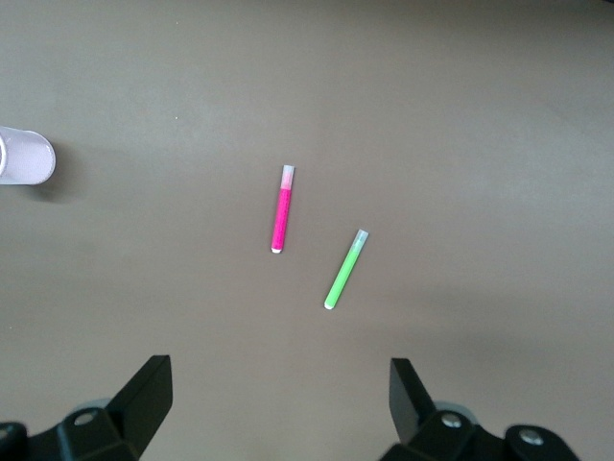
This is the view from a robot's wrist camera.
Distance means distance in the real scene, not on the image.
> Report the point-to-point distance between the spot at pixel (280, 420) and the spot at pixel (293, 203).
35.5 cm.
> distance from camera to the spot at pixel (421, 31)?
52.7 cm.
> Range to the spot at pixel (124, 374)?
60.3 cm.
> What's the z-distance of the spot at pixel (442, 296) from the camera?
57.1 cm.
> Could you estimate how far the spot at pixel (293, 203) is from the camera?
56.2 cm.
